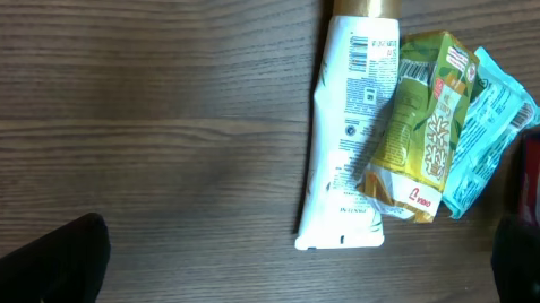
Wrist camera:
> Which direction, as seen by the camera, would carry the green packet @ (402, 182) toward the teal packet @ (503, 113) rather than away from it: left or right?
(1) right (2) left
1
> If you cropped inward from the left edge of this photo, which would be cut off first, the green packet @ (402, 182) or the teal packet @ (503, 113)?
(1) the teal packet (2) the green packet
2
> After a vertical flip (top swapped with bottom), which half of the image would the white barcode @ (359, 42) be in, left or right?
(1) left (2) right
2
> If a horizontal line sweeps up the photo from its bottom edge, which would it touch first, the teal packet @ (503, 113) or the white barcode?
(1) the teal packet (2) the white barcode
1
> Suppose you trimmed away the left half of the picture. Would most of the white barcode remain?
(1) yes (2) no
1
